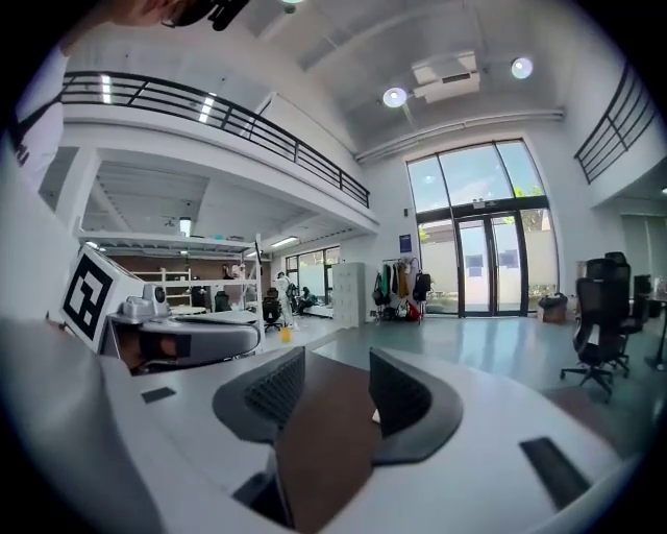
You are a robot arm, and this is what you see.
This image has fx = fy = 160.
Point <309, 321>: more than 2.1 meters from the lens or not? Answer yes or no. Yes
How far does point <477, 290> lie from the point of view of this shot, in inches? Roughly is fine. Approximately 122 inches
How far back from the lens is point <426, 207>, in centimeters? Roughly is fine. Approximately 380 centimeters
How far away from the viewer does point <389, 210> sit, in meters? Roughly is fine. Approximately 4.25 meters
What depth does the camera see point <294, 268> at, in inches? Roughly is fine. Approximately 250 inches
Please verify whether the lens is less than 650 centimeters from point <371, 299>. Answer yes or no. Yes
